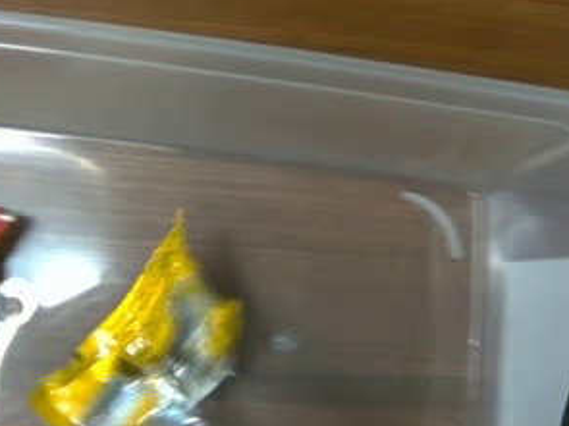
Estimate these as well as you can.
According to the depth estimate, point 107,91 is 9.1 inches from the camera.
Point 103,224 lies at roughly 11.0 inches from the camera.
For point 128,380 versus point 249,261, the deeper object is point 249,261.
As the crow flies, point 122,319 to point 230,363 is 2.1 inches.
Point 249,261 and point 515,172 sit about 4.7 inches from each other.
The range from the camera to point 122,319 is 9.7 inches.
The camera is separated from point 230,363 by 10.6 inches.
